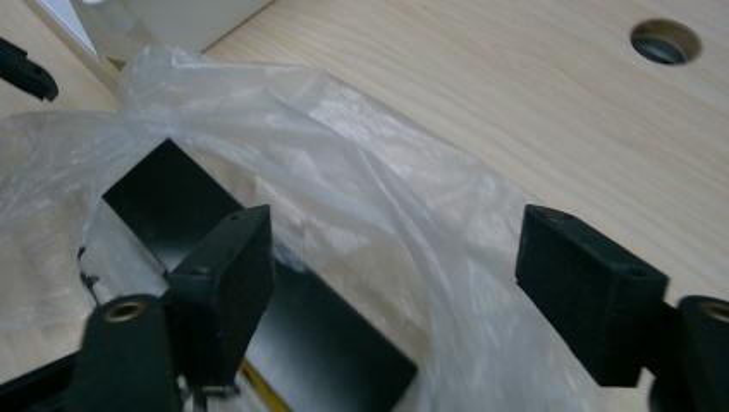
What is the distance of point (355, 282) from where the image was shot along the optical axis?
225 mm

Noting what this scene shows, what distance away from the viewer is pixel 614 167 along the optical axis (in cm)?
24.6

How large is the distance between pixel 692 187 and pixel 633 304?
0.233 meters

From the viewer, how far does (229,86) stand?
0.299 metres

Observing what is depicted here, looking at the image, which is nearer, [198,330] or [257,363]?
[198,330]

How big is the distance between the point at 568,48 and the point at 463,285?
0.211m

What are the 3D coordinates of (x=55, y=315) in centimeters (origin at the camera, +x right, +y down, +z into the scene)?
(-19.2, 6.8, 23.2)

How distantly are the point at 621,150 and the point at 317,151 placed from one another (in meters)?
0.208

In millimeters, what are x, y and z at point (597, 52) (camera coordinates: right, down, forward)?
(181, -119, 288)

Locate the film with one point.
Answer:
[387,225]

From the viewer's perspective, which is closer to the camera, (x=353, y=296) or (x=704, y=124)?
(x=353, y=296)

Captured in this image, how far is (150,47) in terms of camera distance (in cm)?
28.9

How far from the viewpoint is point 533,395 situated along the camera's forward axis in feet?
0.640

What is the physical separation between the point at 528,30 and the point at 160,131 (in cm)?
30.3

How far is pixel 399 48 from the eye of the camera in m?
0.305

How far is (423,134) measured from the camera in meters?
0.268

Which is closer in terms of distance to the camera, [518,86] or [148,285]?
[148,285]

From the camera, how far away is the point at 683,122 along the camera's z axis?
256 millimetres
